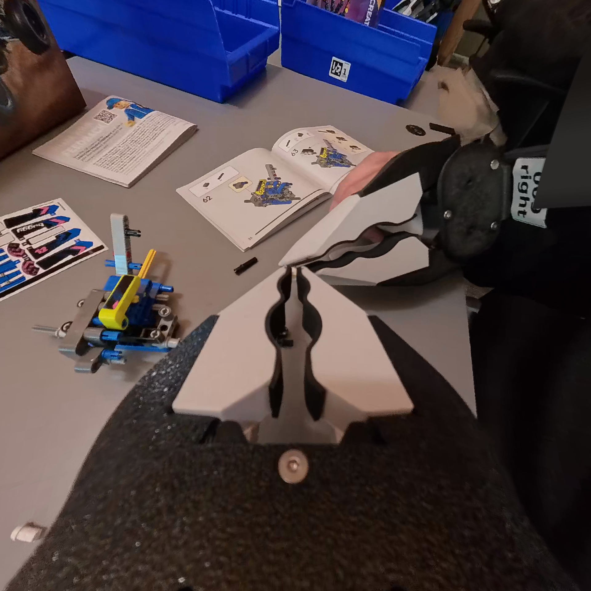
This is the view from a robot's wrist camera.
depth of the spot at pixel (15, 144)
24.0 cm
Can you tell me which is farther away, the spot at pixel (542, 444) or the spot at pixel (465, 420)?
the spot at pixel (542, 444)
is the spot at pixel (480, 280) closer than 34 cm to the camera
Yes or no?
yes
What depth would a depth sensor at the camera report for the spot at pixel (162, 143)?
27.7 cm
